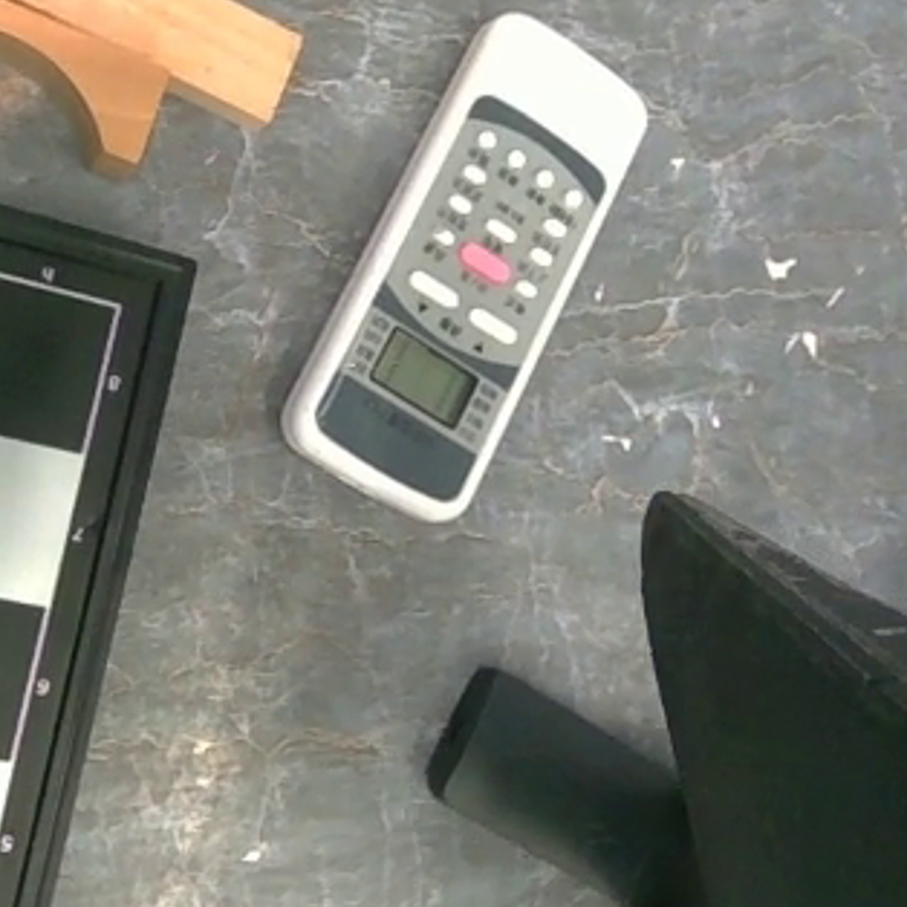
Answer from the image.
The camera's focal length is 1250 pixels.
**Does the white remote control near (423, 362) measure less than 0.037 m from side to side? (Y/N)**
N

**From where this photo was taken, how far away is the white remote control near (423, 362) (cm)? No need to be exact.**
32 cm

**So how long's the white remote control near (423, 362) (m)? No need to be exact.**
0.13 m

